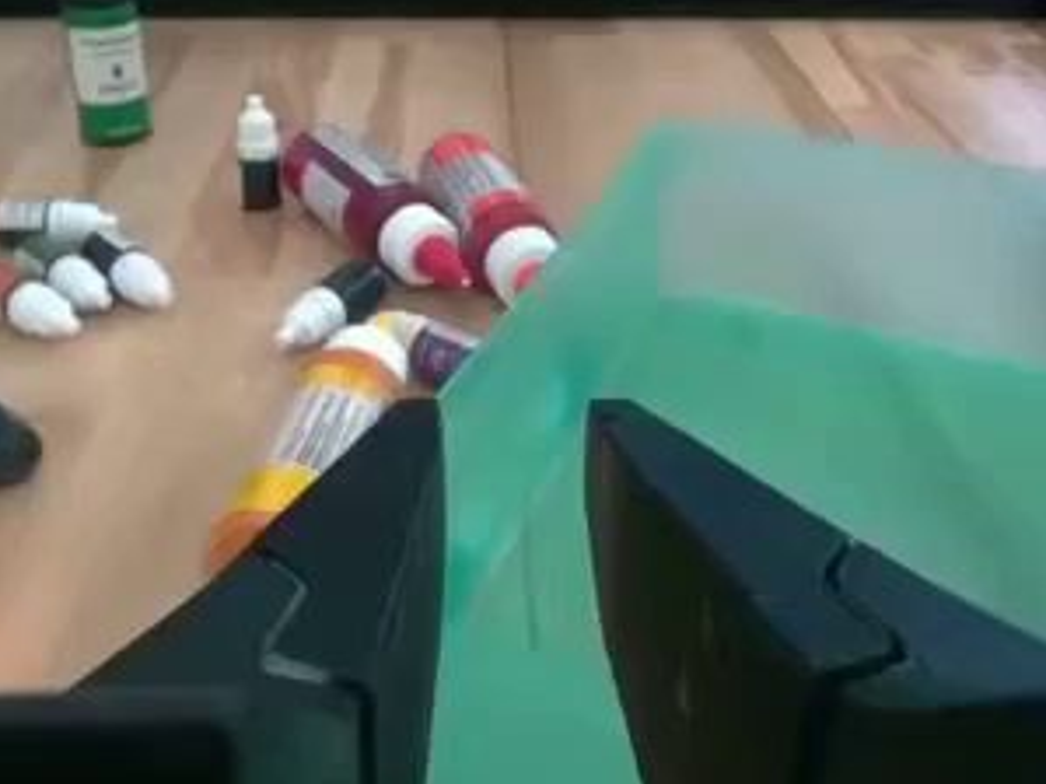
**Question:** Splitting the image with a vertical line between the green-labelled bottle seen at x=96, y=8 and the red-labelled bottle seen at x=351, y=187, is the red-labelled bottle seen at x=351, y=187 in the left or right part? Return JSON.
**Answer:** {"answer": "right"}

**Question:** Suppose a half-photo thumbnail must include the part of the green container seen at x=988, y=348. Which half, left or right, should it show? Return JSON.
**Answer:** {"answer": "right"}

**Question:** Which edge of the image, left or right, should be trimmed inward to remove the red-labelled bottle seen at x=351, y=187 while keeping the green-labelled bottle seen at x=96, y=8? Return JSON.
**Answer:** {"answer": "right"}

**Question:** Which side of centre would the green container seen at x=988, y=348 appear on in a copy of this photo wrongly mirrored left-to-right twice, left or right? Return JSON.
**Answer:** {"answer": "right"}

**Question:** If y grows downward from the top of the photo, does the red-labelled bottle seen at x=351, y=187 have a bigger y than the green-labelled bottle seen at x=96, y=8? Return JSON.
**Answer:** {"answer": "yes"}

